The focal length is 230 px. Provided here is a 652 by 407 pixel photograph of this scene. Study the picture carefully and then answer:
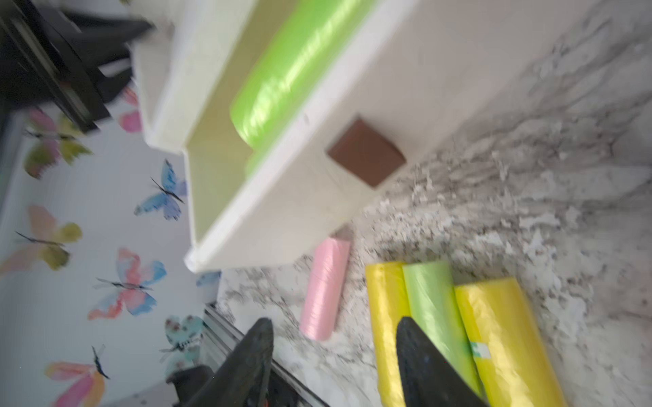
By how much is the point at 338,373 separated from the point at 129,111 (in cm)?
66.7

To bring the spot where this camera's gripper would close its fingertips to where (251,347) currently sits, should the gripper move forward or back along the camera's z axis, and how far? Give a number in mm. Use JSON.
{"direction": "back", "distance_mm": 20}

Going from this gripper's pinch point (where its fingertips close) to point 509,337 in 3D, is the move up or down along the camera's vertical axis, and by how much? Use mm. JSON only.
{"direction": "down", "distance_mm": 47}

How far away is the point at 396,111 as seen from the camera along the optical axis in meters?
0.10

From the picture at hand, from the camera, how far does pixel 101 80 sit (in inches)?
7.92

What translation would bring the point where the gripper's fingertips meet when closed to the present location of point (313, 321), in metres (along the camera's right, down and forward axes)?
(-0.020, 0.100, 0.215)

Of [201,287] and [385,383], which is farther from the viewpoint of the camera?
[201,287]

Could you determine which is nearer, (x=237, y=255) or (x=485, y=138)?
(x=237, y=255)

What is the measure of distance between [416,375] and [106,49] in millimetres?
299

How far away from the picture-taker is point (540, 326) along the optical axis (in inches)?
7.67

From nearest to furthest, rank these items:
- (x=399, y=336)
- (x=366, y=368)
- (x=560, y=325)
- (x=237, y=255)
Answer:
(x=399, y=336), (x=237, y=255), (x=560, y=325), (x=366, y=368)

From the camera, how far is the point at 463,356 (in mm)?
198

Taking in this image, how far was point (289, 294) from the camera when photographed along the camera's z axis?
1.356 ft

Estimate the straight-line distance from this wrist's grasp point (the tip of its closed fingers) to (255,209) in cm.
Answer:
6.3

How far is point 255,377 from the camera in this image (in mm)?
79

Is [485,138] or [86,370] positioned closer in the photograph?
[485,138]

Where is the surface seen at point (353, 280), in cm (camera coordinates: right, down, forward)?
(3.8, 10.5, 32.9)

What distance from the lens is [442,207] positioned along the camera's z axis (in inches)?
10.33

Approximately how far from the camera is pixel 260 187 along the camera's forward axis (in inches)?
4.26

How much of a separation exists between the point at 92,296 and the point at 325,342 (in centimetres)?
50.9

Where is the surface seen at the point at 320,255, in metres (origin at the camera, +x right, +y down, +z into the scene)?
(-0.009, 0.069, 0.316)

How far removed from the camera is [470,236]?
0.24 meters

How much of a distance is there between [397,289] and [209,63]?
0.25 meters

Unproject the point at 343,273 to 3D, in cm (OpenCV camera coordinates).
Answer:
(2.3, 9.5, 32.5)

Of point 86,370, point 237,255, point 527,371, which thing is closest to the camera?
point 237,255

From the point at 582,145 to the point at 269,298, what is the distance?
47.9cm

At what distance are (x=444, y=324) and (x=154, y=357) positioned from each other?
0.67 m
